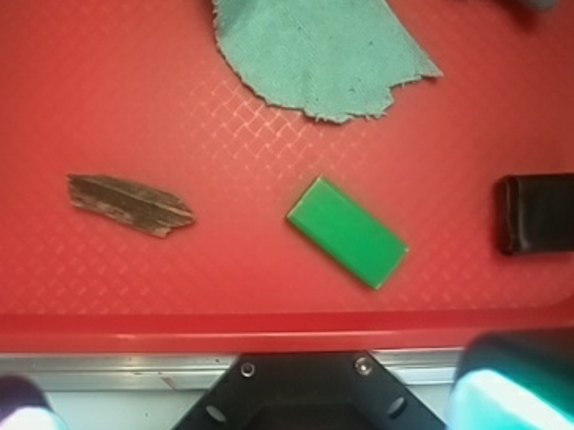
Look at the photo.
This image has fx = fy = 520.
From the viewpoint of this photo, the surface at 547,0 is 11.0 inches away.
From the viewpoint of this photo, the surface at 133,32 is 11.3 inches away.
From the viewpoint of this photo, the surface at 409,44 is 11.7 inches away.
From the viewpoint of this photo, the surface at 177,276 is 11.1 inches away.
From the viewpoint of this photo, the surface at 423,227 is 11.5 inches away.
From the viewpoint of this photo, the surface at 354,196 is 11.5 inches away.
